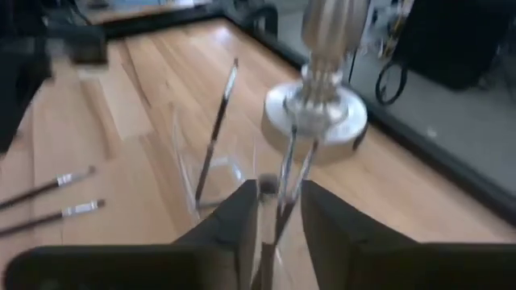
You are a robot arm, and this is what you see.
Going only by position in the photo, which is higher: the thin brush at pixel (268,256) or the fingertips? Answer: the fingertips
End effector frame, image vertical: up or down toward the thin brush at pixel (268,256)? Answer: down
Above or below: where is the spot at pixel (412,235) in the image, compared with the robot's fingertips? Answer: below
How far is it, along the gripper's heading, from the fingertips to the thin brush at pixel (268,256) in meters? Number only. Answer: 0.084
